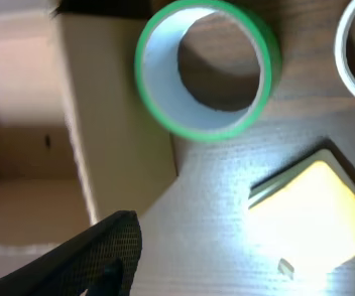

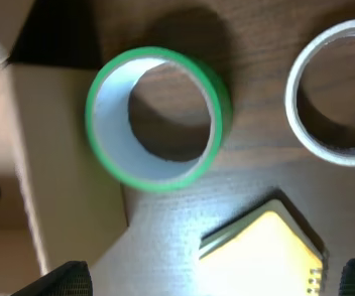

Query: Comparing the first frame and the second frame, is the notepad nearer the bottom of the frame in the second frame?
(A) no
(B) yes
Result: B
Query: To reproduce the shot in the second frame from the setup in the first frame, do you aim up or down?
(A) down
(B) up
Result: B
